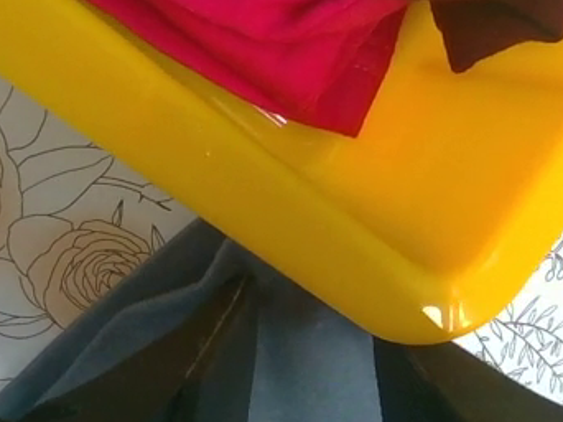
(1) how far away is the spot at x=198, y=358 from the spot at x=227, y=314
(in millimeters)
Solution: That's roughly 24 mm.
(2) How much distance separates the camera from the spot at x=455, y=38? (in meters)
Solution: 0.124 m from the camera.
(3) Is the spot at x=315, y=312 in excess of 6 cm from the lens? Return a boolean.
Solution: True
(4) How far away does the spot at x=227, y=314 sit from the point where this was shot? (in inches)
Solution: I'd say 4.7 in.
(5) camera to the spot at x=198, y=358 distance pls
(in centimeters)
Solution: About 9.7 cm from the camera.
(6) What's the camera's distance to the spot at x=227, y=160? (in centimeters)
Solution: Roughly 8.1 cm.
